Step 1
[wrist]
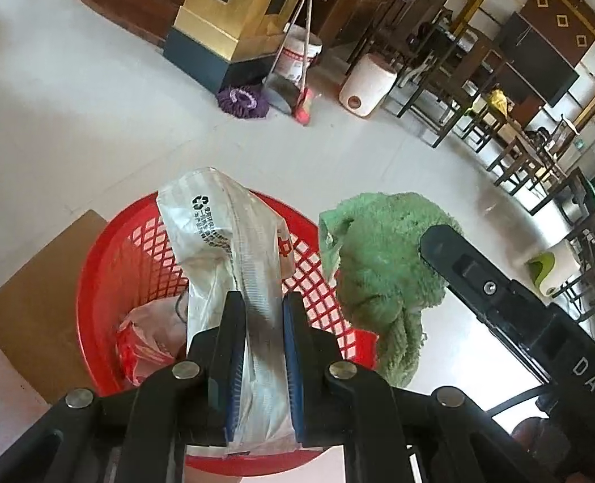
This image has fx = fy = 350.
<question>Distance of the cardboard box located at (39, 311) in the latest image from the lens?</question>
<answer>29 centimetres</answer>
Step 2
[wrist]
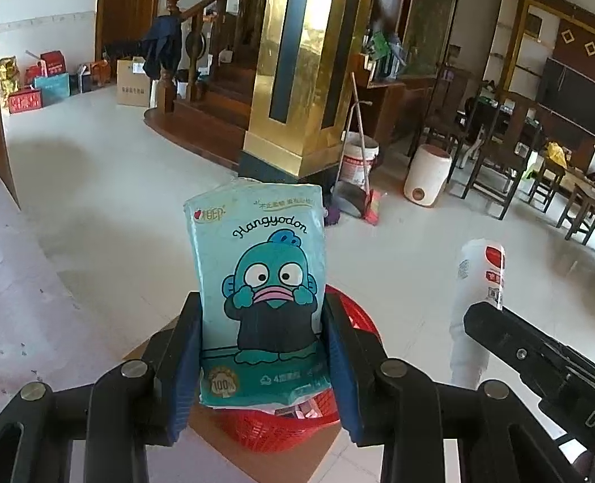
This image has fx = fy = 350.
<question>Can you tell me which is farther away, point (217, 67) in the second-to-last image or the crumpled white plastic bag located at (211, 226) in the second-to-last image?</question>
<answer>point (217, 67) in the second-to-last image</answer>
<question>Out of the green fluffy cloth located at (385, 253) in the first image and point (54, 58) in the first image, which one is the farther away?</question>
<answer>point (54, 58) in the first image</answer>
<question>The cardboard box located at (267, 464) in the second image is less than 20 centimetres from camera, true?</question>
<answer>no</answer>
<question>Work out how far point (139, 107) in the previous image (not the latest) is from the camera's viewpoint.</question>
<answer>142 centimetres</answer>
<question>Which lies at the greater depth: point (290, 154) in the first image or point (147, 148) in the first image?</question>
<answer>point (290, 154) in the first image</answer>
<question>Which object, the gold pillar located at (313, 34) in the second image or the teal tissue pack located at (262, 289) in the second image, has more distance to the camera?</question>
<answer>the gold pillar</answer>
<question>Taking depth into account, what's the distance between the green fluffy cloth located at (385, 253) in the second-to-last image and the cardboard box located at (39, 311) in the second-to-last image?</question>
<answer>34 centimetres</answer>
